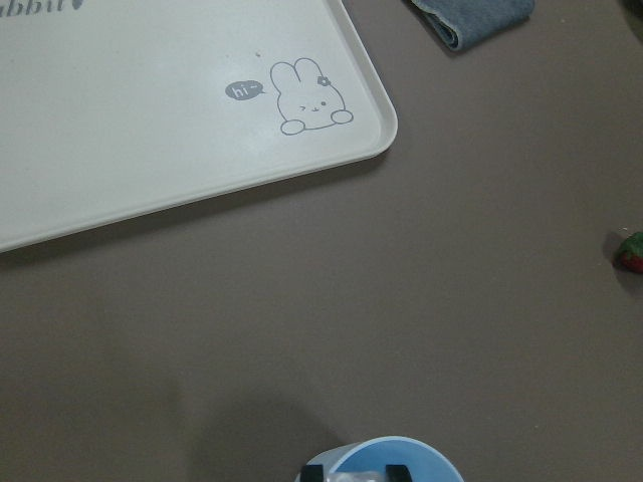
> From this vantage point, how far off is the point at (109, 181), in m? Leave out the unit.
0.293
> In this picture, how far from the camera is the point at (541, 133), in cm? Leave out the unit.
41.3
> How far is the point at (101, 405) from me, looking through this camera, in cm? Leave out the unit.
25.2
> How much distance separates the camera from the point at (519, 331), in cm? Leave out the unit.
33.8
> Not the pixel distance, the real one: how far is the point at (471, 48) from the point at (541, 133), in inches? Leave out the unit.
3.9
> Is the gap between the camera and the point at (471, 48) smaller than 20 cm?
nope
